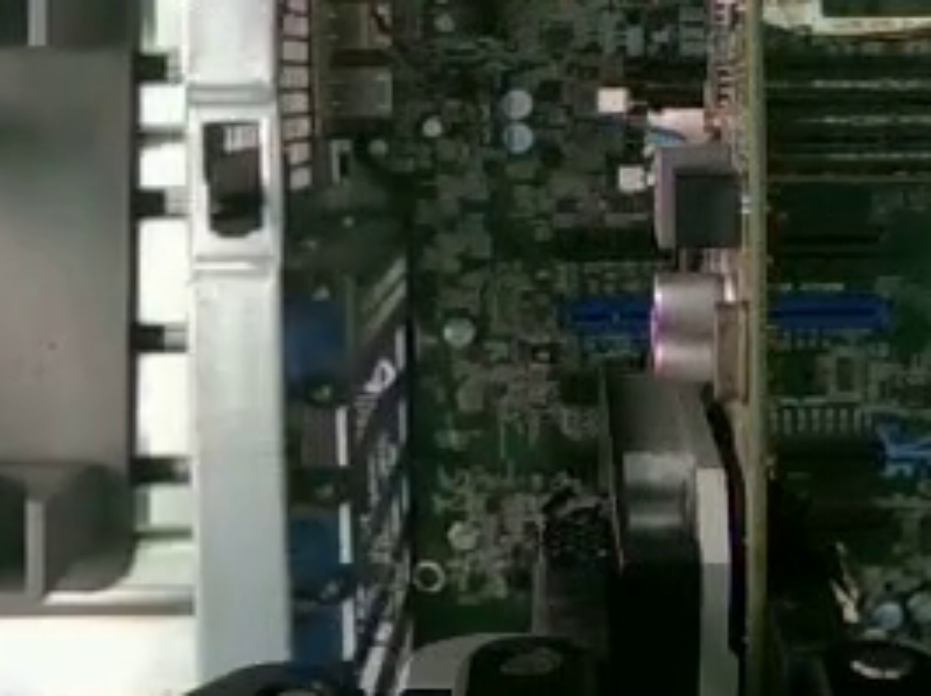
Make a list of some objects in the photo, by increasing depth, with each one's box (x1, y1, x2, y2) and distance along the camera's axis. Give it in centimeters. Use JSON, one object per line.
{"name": "blue plastic part", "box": [294, 605, 354, 668], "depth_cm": 27.6}
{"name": "blue plastic part", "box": [287, 507, 350, 591], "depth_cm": 27.7}
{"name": "blue plastic part", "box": [284, 297, 346, 392], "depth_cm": 28.0}
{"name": "blue plastic part", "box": [567, 290, 892, 339], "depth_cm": 39.3}

